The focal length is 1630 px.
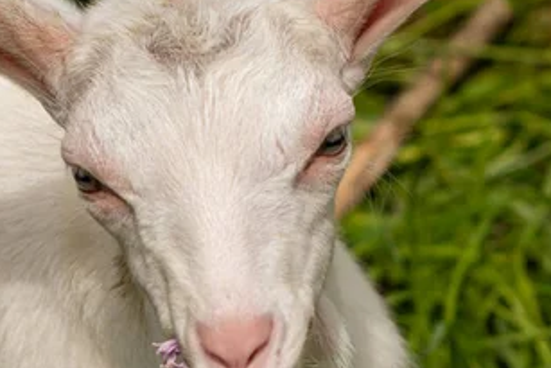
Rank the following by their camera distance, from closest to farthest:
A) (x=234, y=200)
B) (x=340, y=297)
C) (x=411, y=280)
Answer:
1. (x=234, y=200)
2. (x=340, y=297)
3. (x=411, y=280)

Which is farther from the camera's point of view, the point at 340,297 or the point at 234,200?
the point at 340,297

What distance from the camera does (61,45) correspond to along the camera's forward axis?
311 centimetres

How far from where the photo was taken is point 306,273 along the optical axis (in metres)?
2.91

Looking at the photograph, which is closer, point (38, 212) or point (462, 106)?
point (38, 212)

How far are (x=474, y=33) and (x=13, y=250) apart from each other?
2647 millimetres

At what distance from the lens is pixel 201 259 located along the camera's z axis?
2.76m

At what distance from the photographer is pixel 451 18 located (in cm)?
592

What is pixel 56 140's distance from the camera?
3.56 m

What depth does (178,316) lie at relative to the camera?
2.80m

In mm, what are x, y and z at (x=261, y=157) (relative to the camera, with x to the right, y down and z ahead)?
(-25, -47, 2832)

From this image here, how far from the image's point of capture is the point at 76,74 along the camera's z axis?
3.06 metres

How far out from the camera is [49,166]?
3520mm

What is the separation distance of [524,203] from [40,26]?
8.05 feet

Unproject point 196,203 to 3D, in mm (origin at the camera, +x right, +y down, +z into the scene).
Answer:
(-135, 34, 2793)

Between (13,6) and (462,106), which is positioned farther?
(462,106)

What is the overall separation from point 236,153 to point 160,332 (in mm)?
575

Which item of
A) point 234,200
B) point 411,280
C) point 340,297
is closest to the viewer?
point 234,200

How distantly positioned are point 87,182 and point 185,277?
32 centimetres

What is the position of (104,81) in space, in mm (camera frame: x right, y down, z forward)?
(-312, -187, 2975)

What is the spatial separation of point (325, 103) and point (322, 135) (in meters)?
0.06

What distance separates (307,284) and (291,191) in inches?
6.7

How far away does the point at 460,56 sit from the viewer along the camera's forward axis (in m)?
5.65
